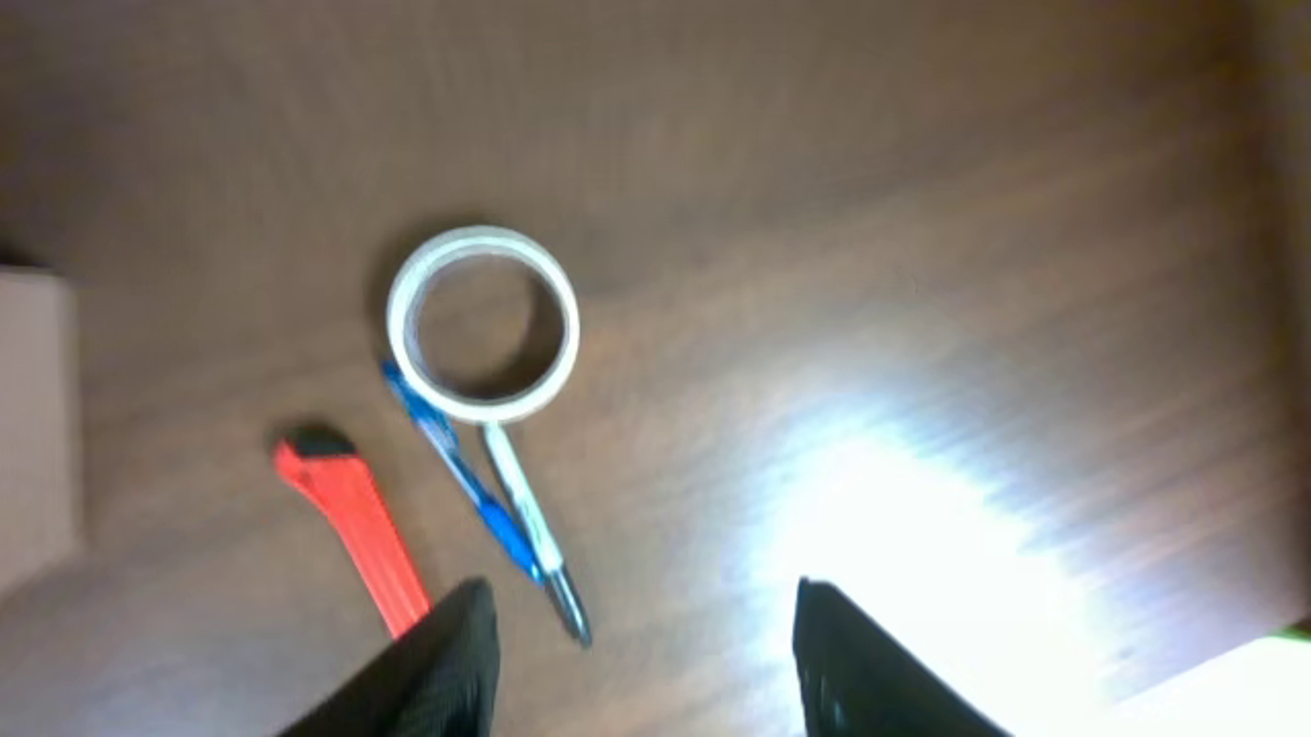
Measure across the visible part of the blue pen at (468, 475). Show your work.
True span: about 13.9 cm
Edges: (389, 361), (542, 581)
Apparent span = sqrt((542 - 389)^2 + (581 - 361)^2) = 268 px
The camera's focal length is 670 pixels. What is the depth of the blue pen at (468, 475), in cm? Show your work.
Distance = focal length * true span / apparent span = 670 * 13.9 / 268 = 34.8 cm
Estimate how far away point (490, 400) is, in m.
0.339
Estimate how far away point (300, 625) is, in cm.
33.9
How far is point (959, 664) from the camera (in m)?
0.410
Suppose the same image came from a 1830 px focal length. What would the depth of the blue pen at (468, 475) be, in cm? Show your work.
Distance = focal length * true span / apparent span = 1830 * 13.9 / 268 = 94.9 cm
